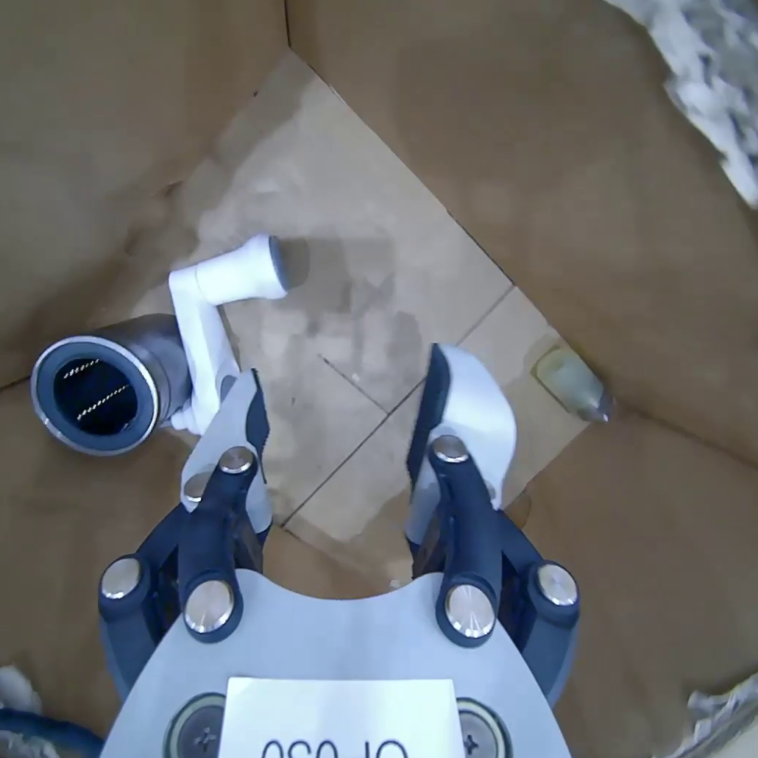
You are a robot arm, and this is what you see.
Which is closer to the camera if you compare the brown cardboard box and the small translucent capsule?
=> brown cardboard box
I need the actual distance from the small translucent capsule at (568,382) to the brown cardboard box at (86,98), not the on-screen one. Use inches.
=> 10.1
Verify: width of the small translucent capsule > 2 inches? True or false?
=> False.
